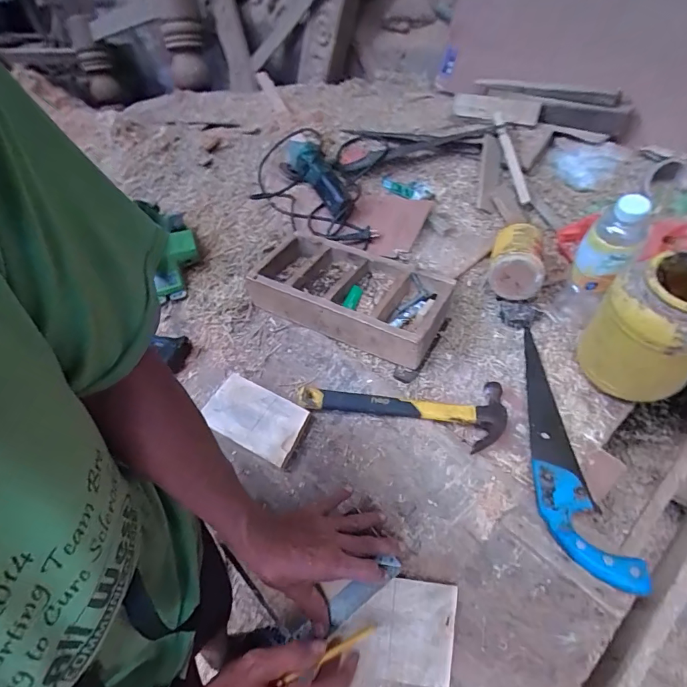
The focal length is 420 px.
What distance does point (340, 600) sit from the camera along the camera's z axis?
51.9 cm

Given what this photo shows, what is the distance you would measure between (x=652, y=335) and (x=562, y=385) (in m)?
0.176

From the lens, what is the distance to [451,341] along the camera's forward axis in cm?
77.7

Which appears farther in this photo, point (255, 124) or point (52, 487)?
point (255, 124)

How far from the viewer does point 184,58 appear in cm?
139.6

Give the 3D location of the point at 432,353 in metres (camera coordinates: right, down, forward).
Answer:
(0.164, 0.019, 0.770)

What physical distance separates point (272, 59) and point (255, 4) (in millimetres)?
141

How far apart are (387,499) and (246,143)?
3.190 ft

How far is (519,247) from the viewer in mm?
763

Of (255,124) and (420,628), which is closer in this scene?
(420,628)

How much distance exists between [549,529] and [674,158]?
2.493 ft

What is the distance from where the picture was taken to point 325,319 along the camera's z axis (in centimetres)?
76.7

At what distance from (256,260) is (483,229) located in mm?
498

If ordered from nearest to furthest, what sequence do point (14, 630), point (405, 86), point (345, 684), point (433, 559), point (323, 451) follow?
1. point (14, 630)
2. point (345, 684)
3. point (433, 559)
4. point (323, 451)
5. point (405, 86)

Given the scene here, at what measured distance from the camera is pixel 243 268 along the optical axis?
88.9cm

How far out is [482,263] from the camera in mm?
870

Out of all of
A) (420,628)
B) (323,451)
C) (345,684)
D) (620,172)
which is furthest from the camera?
(620,172)

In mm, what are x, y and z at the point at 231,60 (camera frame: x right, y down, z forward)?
(-350, -882, 1303)

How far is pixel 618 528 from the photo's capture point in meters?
0.788

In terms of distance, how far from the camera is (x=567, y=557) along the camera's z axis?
1.699ft

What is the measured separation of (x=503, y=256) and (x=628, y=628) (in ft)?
1.894

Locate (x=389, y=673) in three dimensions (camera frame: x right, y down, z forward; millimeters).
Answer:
(51, 370, 469)

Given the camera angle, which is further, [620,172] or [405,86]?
[405,86]
